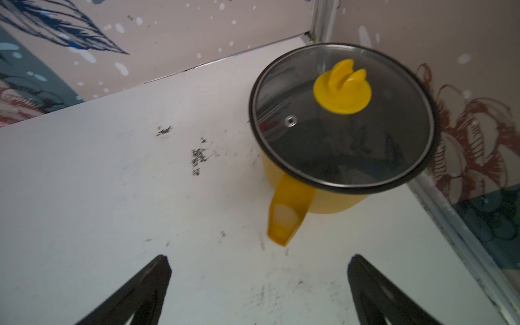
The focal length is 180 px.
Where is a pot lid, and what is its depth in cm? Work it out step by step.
Pixel: (310, 140)
Endpoints: (252, 91), (437, 146)
Span in pixels = sqrt((437 - 252)^2 + (146 - 91)^2) = 193 px
Actual span: about 17.2 cm
Distance = focal length * actual span / span in pixels = 180 * 17.2 / 193 = 16.0 cm
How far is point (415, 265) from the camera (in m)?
0.218
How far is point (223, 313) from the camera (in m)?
0.212
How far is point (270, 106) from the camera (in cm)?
18.3
